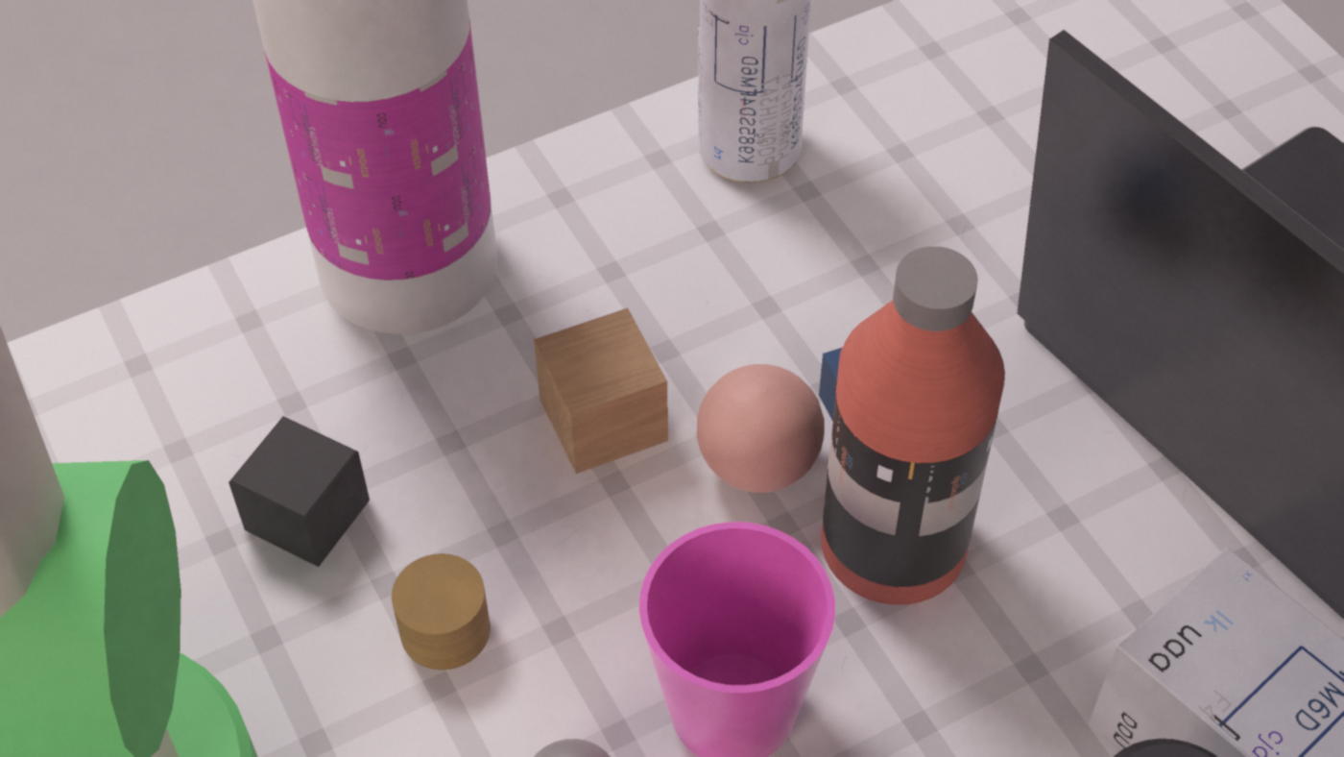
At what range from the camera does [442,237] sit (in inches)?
34.63

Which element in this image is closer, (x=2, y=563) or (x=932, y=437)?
(x=2, y=563)

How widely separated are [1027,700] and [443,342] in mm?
320

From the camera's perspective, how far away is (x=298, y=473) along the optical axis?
82.7 centimetres

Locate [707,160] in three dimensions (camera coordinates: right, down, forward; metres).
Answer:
(0.018, -0.110, 0.980)

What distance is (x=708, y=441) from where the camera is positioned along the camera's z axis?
0.84m

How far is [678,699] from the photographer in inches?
29.34

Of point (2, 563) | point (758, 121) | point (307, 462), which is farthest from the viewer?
point (758, 121)

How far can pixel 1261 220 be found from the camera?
71.3 centimetres

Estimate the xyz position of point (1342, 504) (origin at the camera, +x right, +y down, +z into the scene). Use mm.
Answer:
(269, 51, 775)

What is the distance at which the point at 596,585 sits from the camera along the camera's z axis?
0.84 metres

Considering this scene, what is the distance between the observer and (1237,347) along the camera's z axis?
774 millimetres

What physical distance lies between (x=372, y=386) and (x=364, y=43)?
190 millimetres

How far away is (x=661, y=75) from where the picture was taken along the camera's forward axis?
7.630 feet

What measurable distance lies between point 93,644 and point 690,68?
5.928 feet

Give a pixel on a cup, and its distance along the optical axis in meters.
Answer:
(735, 635), 0.805 meters

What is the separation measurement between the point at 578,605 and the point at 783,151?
267 mm

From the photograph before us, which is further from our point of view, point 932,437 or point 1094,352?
point 1094,352
